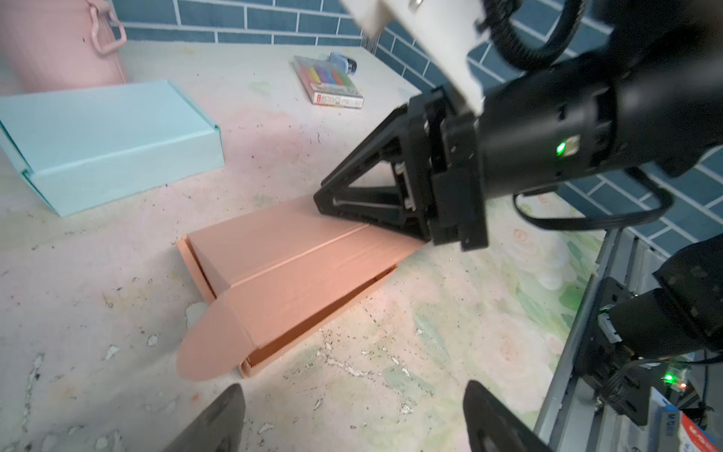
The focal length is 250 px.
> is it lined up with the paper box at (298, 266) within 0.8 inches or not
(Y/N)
N
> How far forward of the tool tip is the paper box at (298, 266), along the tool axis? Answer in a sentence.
For the fingertips to be even with the paper box at (298, 266), the arm must advance 6.2 centimetres.
